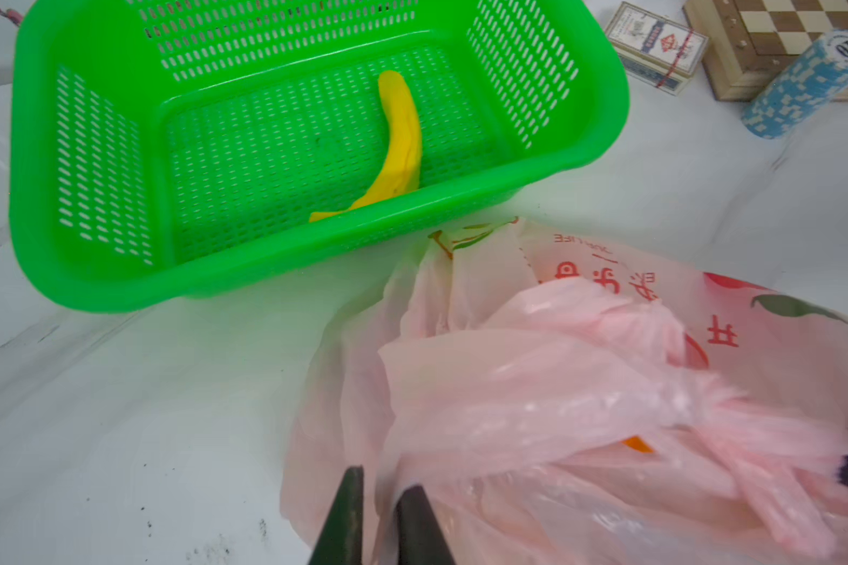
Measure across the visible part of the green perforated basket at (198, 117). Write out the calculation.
True size: about 36.5 cm
Edges: (12, 139), (614, 139)
Size in the image = 614 - 12 = 602 px
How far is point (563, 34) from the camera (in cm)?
25.2
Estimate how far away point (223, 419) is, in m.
0.26
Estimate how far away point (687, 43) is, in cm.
34.0
